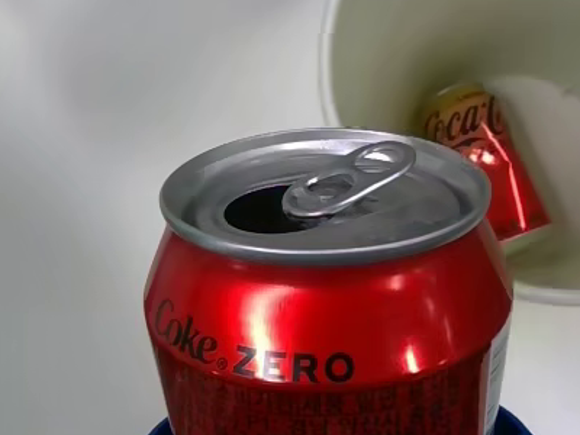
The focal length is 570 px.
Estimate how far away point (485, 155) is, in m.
0.380
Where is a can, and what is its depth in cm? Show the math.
Location: (474, 123)
Endpoints: (440, 91), (544, 232)
Size in the image = sqrt((544 - 440)^2 + (232 - 91)^2) = 175 px
True size ≈ 12.7 cm
Distance from the camera = focal length * true size / size in the image = 570 * 12.7 / 175 = 41.4 cm
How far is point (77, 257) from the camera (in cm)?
52.4
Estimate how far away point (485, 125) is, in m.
0.383
